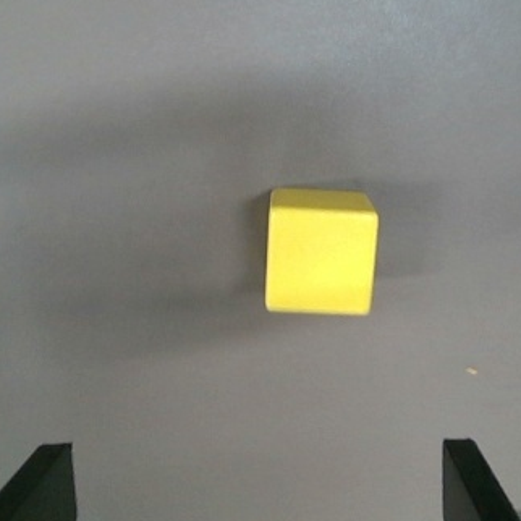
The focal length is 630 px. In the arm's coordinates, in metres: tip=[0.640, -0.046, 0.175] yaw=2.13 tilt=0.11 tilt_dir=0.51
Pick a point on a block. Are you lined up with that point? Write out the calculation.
Block: pixel (322, 251)
Where the gripper would land: (275, 291)
Offset right in the picture ≈ 0.022 m
Offset up in the picture ≈ 0.019 m
Picture right, in the arm's axes = (cos(yaw), sin(yaw)) = (cos(2.13), sin(2.13)) = (-0.531, 0.848)
Picture up, in the arm's axes = (-sin(yaw), cos(yaw)) = (-0.848, -0.531)
Move = offset right * picture right + offset up * picture up = 0.022 * (-0.531, 0.848) + 0.019 * (-0.848, -0.531) = (-0.028, 0.009) m
Goal = tip + move = (0.640, -0.046) + (-0.028, 0.009) = (0.612, -0.037) m
Length of the move = sqrt((-0.028)^2 + 0.009^2) = 0.029 m
Lined up (within 0.02 m)? 0.029 >= 0.02, so no
